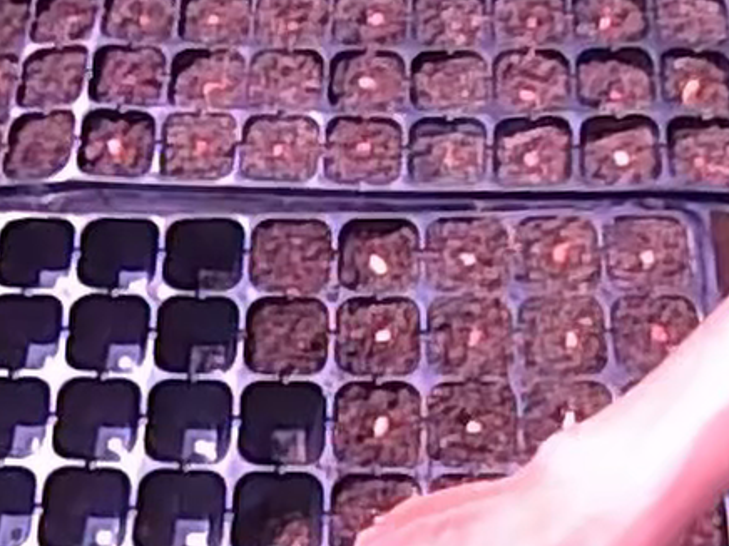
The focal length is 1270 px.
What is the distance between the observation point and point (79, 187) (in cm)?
78.4

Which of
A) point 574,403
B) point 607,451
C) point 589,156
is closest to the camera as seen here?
point 607,451

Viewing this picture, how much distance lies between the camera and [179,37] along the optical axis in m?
0.835

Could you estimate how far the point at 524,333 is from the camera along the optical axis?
730 mm

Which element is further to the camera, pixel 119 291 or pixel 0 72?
pixel 0 72

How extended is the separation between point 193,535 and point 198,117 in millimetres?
257

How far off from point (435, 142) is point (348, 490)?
0.744 feet

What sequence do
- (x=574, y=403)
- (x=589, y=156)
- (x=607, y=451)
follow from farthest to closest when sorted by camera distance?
(x=589, y=156), (x=574, y=403), (x=607, y=451)

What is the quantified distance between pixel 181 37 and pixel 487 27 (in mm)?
203

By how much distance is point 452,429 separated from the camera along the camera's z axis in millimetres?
706

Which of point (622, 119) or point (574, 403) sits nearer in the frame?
point (574, 403)

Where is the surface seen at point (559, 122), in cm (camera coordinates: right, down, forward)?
(12.2, -9.4, 79.9)

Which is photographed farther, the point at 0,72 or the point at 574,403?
the point at 0,72

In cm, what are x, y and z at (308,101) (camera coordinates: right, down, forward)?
(-3.6, -11.0, 80.7)

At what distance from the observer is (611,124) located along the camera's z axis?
796 mm

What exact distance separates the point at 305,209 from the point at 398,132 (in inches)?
3.06

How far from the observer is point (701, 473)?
426 mm

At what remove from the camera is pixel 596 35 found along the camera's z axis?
82.7 cm

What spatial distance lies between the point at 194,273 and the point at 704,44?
36.0 cm

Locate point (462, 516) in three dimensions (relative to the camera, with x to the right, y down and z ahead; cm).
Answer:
(3.4, 8.5, 45.5)

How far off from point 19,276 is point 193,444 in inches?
5.86

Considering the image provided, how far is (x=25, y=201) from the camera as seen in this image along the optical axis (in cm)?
78.3

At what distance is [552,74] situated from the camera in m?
0.815
